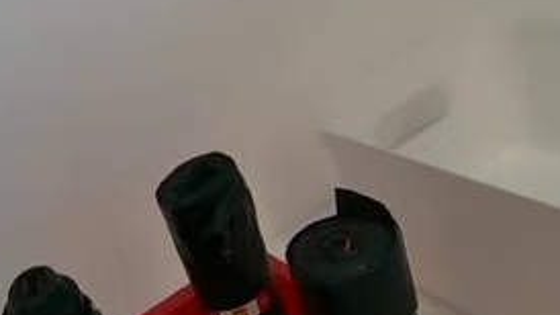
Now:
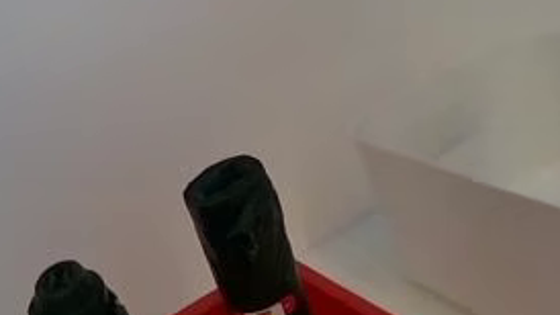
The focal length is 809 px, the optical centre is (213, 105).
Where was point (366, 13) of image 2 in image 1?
[330, 1]
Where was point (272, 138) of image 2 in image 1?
[239, 129]
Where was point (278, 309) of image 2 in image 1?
[254, 306]
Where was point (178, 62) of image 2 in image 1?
[143, 55]
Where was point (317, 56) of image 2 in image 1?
[282, 45]
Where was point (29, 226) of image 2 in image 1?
out of view
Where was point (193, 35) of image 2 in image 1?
[157, 28]
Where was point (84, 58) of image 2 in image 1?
[48, 54]
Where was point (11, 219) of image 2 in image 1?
out of view
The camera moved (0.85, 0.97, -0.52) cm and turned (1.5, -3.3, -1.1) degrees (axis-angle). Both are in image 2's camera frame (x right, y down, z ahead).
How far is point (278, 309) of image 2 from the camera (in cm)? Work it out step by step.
Same point in image 1: (254, 306)
Lens distortion: small
With the camera's turn undone = (254, 306) rotated by (-1.5, 3.3, 1.1) degrees = (297, 331)
Parallax in y = 331 - 309 = 22 px
Pixels from centre = 331 - 105 = 226 px
Depth = (focal length * move down - pixels from centre * move ahead) / parallax = (809 * 0.97 - 226 * (-0.52)) / 22 = (784.73 - (-117.52)) / 22 = 902.25 / 22 = 41.0 cm
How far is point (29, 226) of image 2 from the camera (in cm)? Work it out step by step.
Same point in image 1: out of view, so can't triangulate
Depth by eye ≈ 51.8 cm
